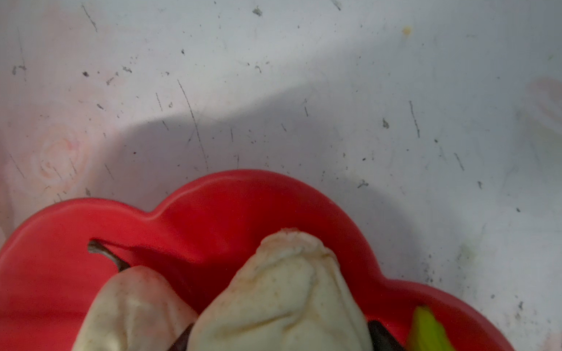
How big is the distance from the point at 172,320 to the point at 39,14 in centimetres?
19.1

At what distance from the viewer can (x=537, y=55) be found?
0.13 meters

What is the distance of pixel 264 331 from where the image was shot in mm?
67

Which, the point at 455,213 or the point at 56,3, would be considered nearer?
the point at 455,213

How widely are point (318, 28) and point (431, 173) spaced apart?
96 millimetres

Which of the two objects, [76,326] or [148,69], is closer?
[76,326]

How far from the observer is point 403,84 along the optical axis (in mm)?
135

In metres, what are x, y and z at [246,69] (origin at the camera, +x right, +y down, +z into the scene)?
(-0.020, -0.055, 0.142)

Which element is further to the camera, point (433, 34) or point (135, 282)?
point (433, 34)

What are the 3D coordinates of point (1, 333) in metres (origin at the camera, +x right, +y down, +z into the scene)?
(-0.122, 0.064, 0.100)

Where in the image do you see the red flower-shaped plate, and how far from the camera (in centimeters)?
(76, 250), 10.5 centimeters

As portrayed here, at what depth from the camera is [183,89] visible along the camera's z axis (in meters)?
0.14

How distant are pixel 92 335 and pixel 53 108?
0.13m

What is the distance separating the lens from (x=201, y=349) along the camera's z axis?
6.8cm

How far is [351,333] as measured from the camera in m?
0.07

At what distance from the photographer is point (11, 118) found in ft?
0.51

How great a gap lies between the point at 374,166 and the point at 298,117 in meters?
0.05

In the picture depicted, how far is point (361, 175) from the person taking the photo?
0.444ft
